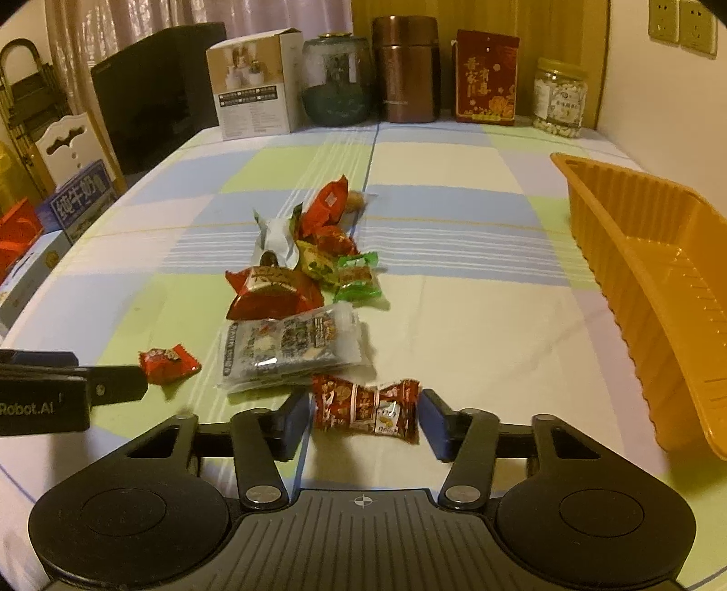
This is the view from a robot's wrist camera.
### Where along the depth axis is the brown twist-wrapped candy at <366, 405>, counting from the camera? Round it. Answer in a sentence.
The depth is 16 cm.

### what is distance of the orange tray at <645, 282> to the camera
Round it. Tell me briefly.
Roughly 13 cm from the viewpoint.

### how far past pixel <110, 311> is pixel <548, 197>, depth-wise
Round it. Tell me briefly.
8 cm behind.

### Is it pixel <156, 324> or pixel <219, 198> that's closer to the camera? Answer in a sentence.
Pixel <156, 324> is nearer the lens.

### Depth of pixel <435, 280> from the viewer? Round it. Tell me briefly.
24 cm from the camera.

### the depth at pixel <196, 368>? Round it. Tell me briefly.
19 cm or so.

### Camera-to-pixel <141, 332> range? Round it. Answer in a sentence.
It's about 22 cm away.

